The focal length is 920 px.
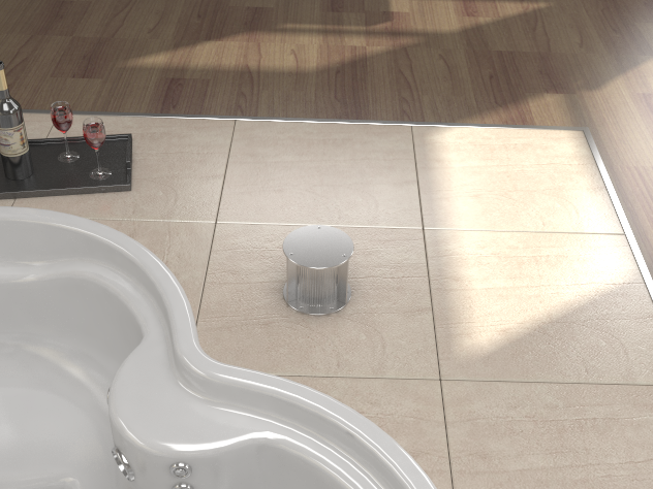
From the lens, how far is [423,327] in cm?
193

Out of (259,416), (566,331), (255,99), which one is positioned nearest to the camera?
(259,416)

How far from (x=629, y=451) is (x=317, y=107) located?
1.38 metres

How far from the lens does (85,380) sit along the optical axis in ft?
7.51

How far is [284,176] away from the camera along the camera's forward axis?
2.37 meters

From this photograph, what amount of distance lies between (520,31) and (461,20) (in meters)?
0.21

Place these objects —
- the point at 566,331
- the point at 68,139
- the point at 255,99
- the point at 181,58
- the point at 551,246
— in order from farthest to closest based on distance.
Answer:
1. the point at 181,58
2. the point at 255,99
3. the point at 68,139
4. the point at 551,246
5. the point at 566,331

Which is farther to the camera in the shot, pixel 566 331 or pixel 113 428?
pixel 566 331

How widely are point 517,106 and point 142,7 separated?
1.37 metres

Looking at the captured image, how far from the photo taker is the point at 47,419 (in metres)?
2.22

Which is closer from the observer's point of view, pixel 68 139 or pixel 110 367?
pixel 110 367

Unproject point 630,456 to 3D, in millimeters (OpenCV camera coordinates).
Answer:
(555, 387, 1669)

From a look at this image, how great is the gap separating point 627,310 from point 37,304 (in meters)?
1.39

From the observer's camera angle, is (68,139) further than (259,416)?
Yes

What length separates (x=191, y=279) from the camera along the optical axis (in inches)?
80.2

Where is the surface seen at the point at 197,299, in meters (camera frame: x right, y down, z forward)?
(-0.28, 0.12, 1.98)

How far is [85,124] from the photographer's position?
227 cm

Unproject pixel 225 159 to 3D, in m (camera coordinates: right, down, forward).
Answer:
(-0.27, -0.23, 2.43)

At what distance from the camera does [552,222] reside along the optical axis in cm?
224

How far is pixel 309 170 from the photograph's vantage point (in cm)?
240

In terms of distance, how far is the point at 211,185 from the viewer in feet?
7.65

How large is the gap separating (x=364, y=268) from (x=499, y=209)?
0.42 meters

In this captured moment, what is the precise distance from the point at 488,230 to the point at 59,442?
1.13m
